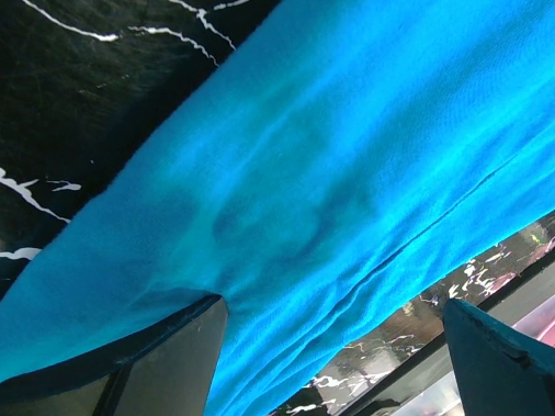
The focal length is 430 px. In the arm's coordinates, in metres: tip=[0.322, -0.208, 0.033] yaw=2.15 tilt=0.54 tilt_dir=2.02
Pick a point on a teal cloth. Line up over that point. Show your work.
Teal cloth: at (392, 126)
Spot straight below the gripper: (316, 285)
Gap right in the picture ≈ 0.025 m
Gap up in the picture ≈ 0.059 m
Picture right, in the arm's axes = (cos(yaw), sin(yaw)) = (cos(2.15), sin(2.15)) = (-0.547, 0.837)
Picture up, in the arm's axes = (-sin(yaw), cos(yaw)) = (-0.837, -0.547)
Move = gap right × picture right + gap up × picture up = 0.025 × (-0.547, 0.837) + 0.059 × (-0.837, -0.547) = (-0.063, -0.011) m
Target = tip + move = (0.322, -0.208) + (-0.063, -0.011) = (0.259, -0.219) m
Distance to move = √((-0.063)² + (-0.011)²) = 0.064 m
Already lined up (within 0.02 m)? 0.064 ≥ 0.02, so no
